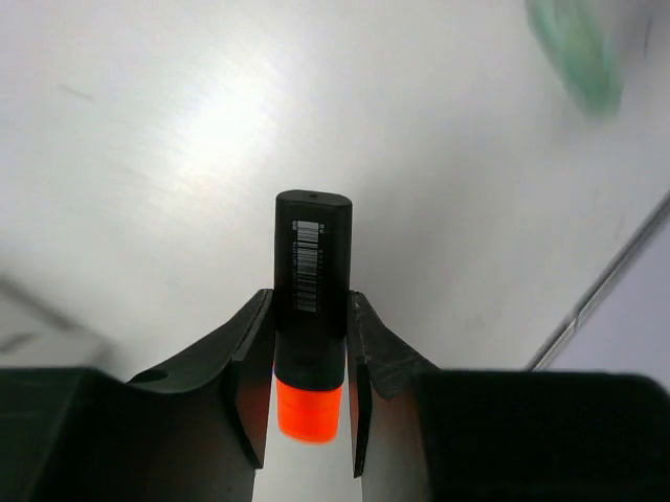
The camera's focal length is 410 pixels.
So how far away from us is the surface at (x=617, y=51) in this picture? 245 millimetres
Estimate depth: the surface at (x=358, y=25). 234 millimetres
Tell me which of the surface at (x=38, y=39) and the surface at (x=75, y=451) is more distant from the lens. the surface at (x=38, y=39)
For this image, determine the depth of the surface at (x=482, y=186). 257 millimetres
